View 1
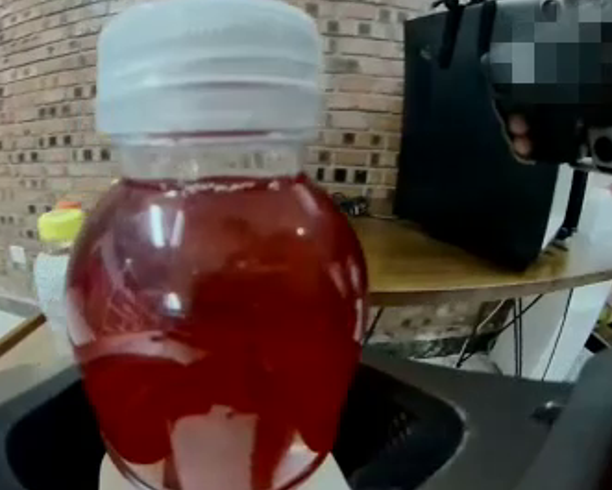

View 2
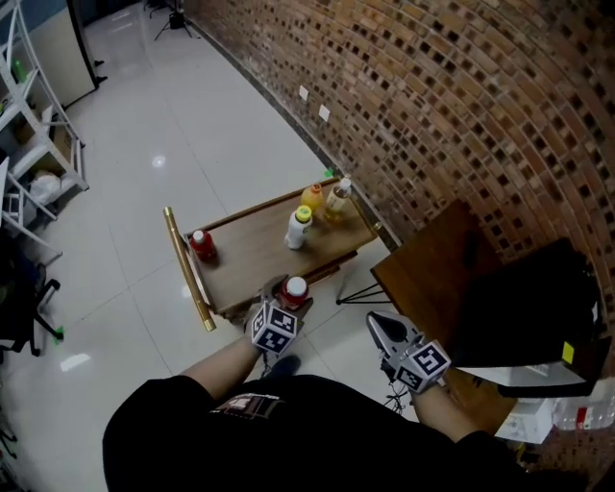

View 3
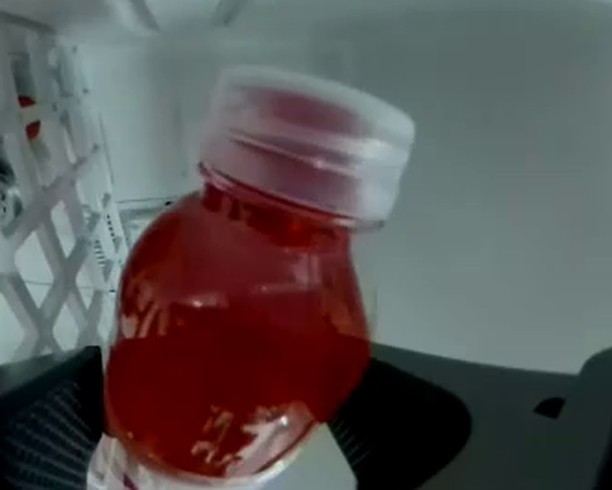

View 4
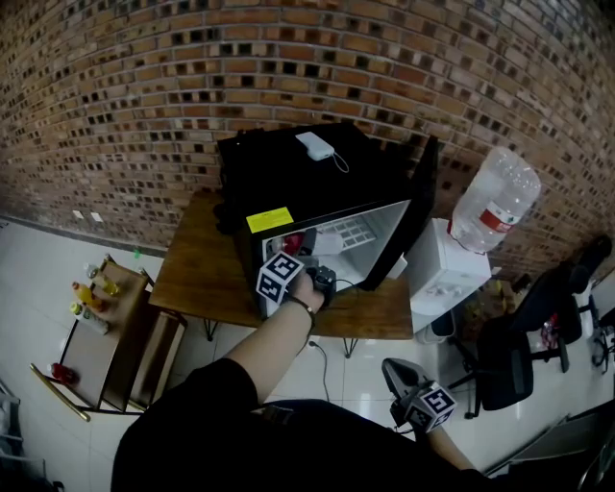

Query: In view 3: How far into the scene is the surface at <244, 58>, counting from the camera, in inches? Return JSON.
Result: {"result_in": 6.8}
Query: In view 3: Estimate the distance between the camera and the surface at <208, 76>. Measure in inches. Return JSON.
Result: {"result_in": 6.7}
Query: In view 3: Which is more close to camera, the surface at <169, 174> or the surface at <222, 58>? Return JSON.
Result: {"result": "surface at <222, 58>"}
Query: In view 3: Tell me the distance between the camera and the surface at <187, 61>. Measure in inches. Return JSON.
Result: {"result_in": 6.2}
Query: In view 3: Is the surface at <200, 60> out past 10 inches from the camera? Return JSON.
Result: {"result": false}
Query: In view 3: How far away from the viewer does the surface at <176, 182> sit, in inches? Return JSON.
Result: {"result_in": 8.0}
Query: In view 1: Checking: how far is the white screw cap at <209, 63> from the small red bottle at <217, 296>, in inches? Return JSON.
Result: {"result_in": 2.0}
